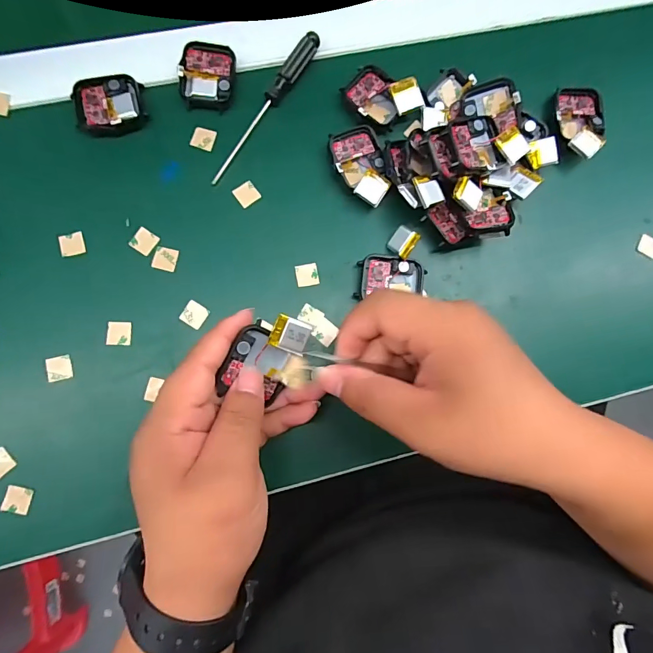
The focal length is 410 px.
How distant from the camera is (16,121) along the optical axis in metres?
0.28

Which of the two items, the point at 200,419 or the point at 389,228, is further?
the point at 389,228

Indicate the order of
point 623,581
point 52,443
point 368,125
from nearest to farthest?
point 623,581, point 52,443, point 368,125

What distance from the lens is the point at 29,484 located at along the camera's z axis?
0.26 meters

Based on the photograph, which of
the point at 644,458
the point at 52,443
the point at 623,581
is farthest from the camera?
the point at 52,443

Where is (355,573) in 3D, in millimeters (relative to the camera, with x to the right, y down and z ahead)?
(17, 149, 245)

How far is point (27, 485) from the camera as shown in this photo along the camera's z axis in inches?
10.04

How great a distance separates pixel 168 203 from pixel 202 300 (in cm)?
7.3

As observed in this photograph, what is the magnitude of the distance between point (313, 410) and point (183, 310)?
0.11m

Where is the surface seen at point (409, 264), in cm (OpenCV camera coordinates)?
(5.8, -4.4, 28.3)

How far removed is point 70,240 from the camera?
10.76 inches

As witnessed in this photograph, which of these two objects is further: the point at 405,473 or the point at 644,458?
the point at 405,473

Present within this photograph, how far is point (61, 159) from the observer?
0.28 m

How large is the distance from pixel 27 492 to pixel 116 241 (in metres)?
0.17

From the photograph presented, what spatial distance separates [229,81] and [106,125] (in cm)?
9.1

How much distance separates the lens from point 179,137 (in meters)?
0.29

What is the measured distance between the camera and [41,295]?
26.8 centimetres

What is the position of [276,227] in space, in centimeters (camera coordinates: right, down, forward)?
(-3.6, -7.1, 28.9)

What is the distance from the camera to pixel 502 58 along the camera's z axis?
0.34 meters

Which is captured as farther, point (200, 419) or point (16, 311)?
point (16, 311)

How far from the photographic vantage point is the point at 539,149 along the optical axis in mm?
294

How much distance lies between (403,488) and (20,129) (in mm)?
362

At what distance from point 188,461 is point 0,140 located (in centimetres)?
26.4
